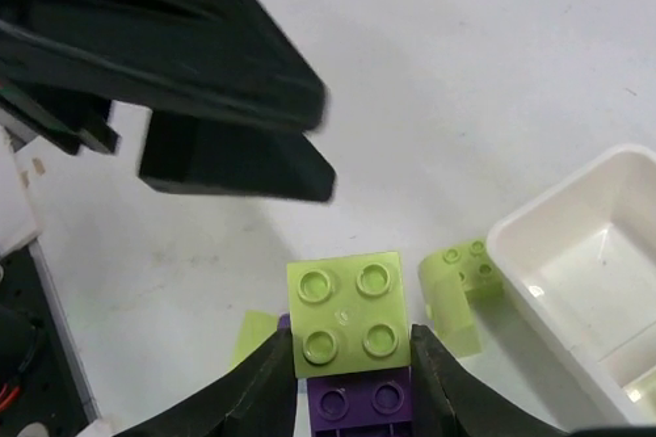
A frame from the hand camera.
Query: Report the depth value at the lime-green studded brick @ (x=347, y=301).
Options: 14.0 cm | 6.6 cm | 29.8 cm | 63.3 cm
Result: 14.0 cm
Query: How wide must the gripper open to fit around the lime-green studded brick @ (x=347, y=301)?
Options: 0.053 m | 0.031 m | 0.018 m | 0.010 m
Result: 0.031 m
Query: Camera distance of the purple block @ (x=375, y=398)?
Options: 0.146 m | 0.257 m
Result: 0.146 m
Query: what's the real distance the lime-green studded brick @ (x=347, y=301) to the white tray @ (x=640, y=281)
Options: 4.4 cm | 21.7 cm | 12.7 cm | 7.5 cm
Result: 21.7 cm
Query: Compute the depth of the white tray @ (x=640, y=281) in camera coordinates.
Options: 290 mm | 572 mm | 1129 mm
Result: 290 mm
